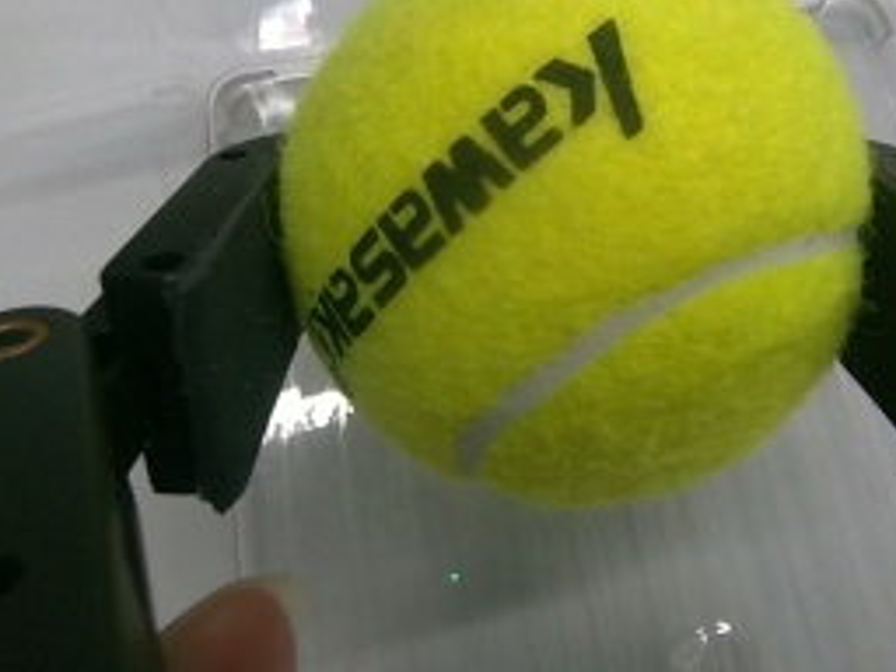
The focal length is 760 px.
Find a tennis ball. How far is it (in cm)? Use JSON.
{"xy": [575, 194], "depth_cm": 7.2}
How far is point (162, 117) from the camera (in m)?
0.159
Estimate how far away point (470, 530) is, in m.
0.127
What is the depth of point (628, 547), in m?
0.127
